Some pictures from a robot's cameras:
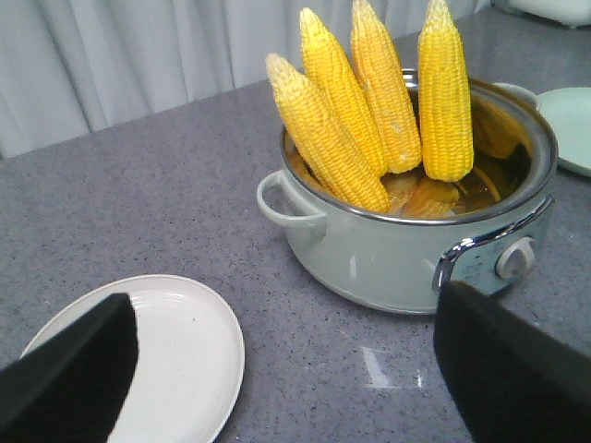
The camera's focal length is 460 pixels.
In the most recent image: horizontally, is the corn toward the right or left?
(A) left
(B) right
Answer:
(B)
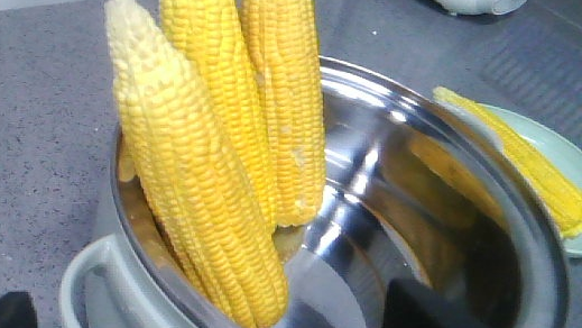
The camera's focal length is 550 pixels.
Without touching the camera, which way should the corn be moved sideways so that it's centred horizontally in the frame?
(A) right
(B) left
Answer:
(A)
